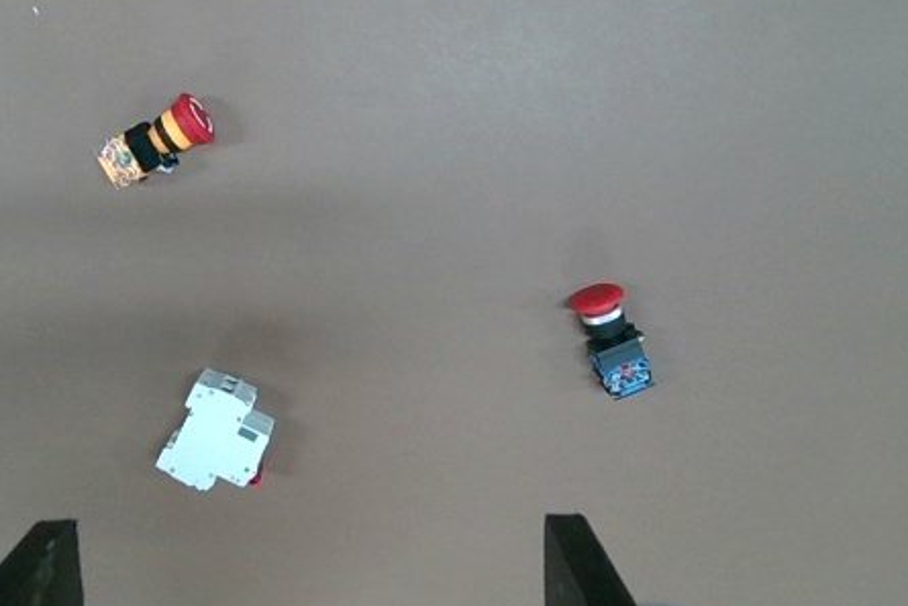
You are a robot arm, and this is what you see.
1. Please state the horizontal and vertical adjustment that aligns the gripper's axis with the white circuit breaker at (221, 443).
left: 8.8 centimeters / down: 13.0 centimeters
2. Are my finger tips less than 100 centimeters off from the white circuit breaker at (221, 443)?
yes
